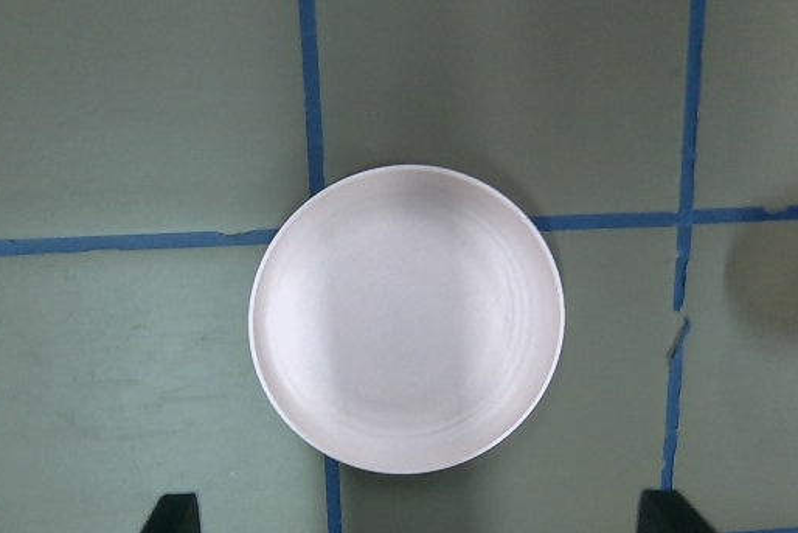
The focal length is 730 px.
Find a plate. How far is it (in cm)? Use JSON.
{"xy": [405, 305], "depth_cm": 47.1}
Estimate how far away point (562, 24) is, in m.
0.443
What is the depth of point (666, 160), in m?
0.468
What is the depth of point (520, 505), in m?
0.516
